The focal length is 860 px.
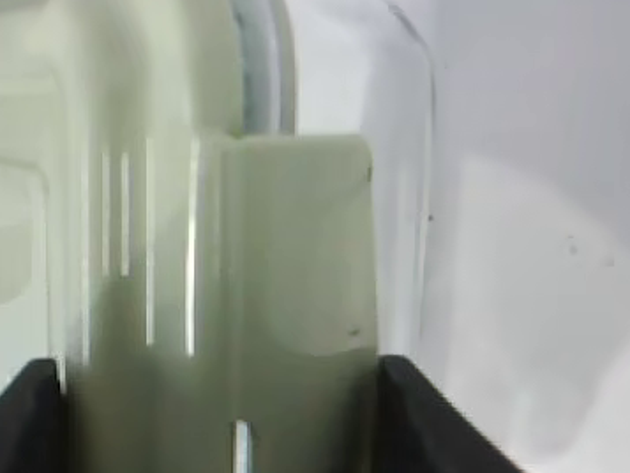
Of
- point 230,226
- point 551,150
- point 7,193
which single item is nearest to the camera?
point 230,226

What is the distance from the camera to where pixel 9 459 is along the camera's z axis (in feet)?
0.28

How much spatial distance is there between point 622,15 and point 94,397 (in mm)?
114

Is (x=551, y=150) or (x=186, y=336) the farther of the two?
(x=551, y=150)

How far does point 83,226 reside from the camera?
0.10 meters

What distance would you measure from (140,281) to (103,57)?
25 mm

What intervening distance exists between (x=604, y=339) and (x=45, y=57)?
0.372 ft

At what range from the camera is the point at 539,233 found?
0.17m

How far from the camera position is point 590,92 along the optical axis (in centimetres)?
16.4

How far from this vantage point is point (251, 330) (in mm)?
91

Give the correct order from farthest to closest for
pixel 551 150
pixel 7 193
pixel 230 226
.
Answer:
pixel 551 150 > pixel 7 193 > pixel 230 226

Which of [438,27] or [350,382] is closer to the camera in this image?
[350,382]

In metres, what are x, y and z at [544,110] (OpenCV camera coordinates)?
(0.043, -0.024, 0.171)

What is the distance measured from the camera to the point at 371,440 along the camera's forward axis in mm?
109

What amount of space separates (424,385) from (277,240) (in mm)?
30

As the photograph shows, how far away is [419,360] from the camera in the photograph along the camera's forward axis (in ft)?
0.66

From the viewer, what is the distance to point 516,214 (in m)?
0.18

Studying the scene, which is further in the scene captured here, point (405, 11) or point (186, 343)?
point (405, 11)

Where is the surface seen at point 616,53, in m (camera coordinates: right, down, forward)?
(0.053, -0.032, 0.160)

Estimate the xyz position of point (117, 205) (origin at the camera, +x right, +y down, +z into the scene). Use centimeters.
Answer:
(-2.2, -0.3, 9.4)

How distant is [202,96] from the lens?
88mm

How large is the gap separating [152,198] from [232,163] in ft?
0.03
